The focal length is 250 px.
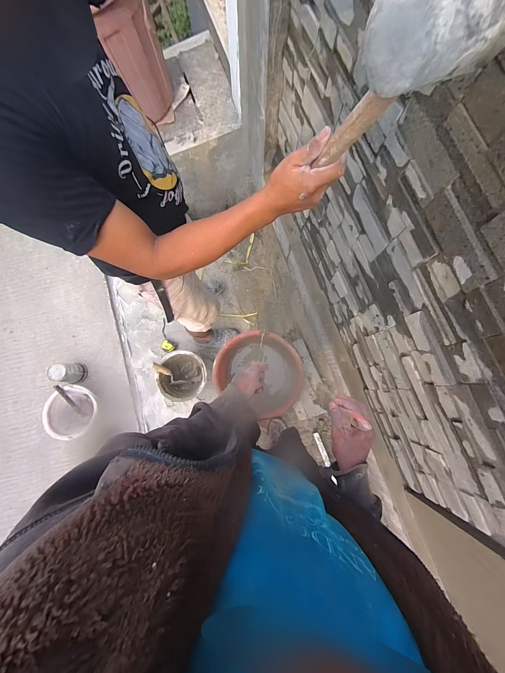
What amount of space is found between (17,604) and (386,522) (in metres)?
1.324

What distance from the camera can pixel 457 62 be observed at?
0.196m

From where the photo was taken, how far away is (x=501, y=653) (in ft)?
2.453

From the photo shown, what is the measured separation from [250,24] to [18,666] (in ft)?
4.884

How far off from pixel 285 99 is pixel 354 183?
0.544m

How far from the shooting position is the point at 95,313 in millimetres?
1429

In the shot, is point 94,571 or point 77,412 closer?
point 94,571

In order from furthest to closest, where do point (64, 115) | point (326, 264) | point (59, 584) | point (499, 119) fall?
point (326, 264) > point (499, 119) > point (64, 115) > point (59, 584)

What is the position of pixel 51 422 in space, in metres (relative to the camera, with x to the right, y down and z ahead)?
(-0.950, 0.405, 1.185)

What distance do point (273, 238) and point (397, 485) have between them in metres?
1.345

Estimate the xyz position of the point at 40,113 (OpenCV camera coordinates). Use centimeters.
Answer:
(-25.2, -26.5, 29.8)

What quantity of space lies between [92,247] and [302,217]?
0.960m

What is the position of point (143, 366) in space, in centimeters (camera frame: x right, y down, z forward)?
(-59.3, 16.2, 136.8)

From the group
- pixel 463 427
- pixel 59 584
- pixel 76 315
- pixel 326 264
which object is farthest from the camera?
pixel 76 315

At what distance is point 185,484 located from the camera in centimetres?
18.4

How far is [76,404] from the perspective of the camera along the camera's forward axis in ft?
4.185

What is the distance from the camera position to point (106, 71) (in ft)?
1.312

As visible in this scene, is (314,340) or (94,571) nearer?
(94,571)

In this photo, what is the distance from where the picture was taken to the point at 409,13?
0.172 m

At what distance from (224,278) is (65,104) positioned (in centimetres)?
114.2

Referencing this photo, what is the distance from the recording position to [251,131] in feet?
4.118

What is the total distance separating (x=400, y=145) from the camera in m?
0.534
